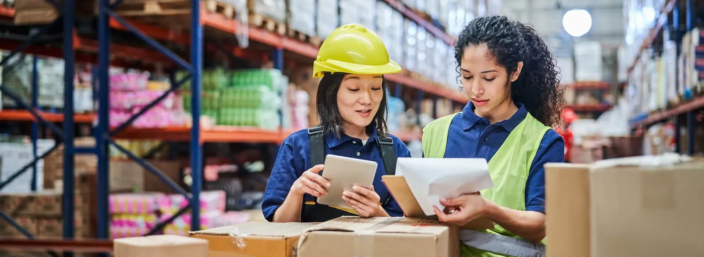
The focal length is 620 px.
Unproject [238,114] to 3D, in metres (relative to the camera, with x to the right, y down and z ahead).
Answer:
(-0.94, -0.11, 5.10)

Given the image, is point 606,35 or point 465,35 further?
point 606,35

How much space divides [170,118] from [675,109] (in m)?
5.07

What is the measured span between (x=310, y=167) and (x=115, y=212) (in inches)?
130

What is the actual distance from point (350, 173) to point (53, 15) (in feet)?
12.9

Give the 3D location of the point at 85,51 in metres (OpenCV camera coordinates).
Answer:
(-2.72, -0.78, 6.32)

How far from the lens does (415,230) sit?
1.56m

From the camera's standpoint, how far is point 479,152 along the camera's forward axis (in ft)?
6.69

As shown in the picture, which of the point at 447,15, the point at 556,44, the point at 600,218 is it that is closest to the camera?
the point at 600,218

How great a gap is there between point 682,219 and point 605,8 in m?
20.6

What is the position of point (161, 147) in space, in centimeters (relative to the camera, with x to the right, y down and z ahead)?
(-199, 19, 647)

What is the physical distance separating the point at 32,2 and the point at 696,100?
5.54 m

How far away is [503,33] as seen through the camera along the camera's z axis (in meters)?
2.03

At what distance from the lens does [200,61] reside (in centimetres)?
452

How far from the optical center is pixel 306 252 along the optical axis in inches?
62.5

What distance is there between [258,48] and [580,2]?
16.9 meters

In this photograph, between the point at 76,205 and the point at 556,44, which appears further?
the point at 556,44

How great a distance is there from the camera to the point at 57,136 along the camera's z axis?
966 cm

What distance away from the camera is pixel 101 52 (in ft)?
15.1

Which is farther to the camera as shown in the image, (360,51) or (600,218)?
(360,51)

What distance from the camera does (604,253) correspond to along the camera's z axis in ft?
4.33

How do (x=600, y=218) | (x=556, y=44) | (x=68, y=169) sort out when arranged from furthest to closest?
(x=556, y=44), (x=68, y=169), (x=600, y=218)

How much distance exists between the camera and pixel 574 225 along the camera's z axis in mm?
1473
